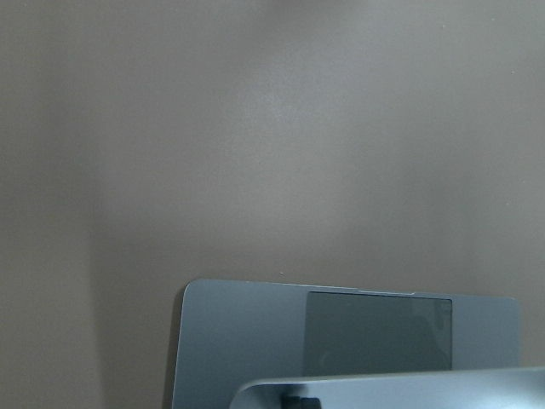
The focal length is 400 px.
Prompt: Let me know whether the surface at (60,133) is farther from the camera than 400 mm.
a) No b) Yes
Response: a

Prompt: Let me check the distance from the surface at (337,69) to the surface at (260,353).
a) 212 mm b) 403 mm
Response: a

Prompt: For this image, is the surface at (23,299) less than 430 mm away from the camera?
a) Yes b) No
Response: a

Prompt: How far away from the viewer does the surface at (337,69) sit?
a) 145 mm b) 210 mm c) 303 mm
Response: c

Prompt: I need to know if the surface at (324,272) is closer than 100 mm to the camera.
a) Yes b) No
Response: b

